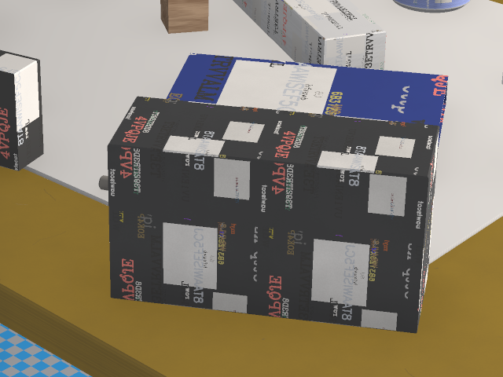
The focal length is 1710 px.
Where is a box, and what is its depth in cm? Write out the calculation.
Location: (272, 212)
Endpoints: (109, 198), (431, 229)
Size in the image = √((431 − 109)² + (229 − 198)²) = 323 px
Real size ≈ 17.3 cm
Depth = focal length × real size ÷ size in the image = 1710 × 17.3 ÷ 323 = 91.6 cm
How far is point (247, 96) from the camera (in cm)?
111.9
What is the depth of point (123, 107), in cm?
115.1
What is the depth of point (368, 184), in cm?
87.6
